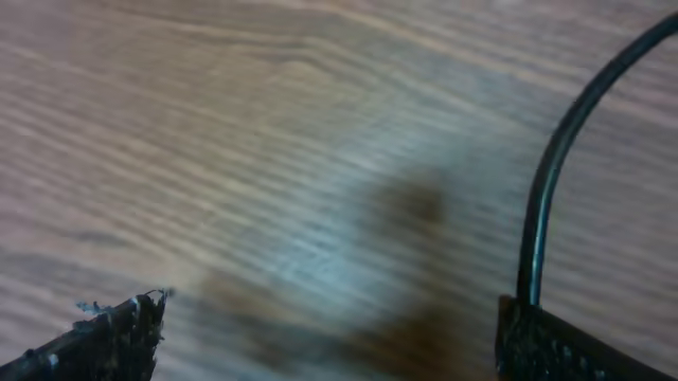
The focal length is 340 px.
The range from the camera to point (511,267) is 10.0 centimeters.
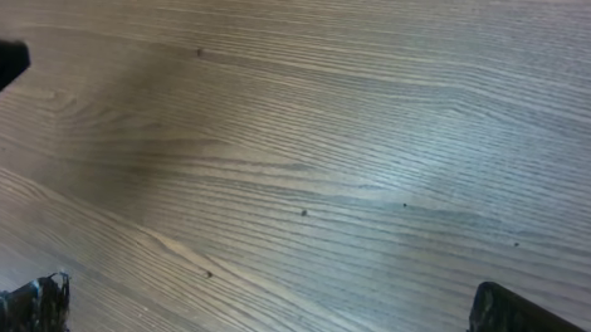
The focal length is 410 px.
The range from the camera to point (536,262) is 33.1 centimeters.
